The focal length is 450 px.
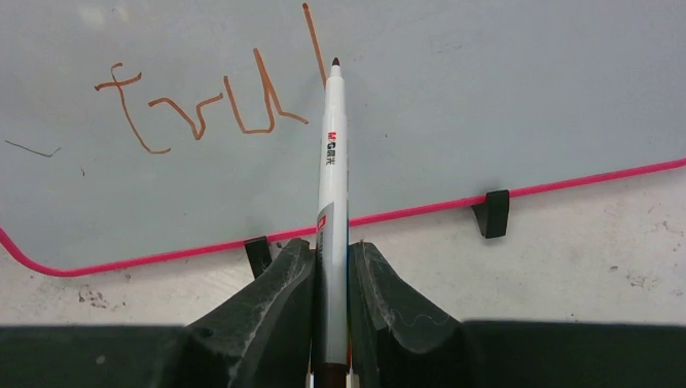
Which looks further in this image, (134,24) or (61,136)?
(61,136)

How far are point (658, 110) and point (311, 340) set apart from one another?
0.791 feet

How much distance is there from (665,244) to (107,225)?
0.334 metres

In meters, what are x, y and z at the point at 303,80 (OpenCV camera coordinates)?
(-0.018, -0.052, 0.206)

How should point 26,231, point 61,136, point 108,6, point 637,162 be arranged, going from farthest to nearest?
point 637,162
point 26,231
point 61,136
point 108,6

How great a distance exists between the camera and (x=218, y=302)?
0.272 metres

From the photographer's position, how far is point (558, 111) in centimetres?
23.6

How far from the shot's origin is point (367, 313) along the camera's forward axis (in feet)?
0.276

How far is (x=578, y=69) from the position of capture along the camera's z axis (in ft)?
0.727

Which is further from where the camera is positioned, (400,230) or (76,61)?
(400,230)

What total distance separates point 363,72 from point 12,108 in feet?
0.513

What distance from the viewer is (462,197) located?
26.4cm

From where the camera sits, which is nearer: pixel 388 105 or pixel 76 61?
pixel 76 61

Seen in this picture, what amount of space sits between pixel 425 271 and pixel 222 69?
16.7cm

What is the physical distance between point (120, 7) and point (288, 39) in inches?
2.64

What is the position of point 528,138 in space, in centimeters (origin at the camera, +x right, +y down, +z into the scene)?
(10.1, -3.0, 24.4)

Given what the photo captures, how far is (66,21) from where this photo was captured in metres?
0.175

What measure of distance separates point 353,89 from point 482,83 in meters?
0.064

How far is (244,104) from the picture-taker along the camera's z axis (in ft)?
0.684

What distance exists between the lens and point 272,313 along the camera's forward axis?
8.3 cm

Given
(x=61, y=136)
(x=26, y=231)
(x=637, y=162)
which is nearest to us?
(x=61, y=136)

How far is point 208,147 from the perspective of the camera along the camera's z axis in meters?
0.220

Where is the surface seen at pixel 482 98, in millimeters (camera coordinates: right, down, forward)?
(70, -48, 225)
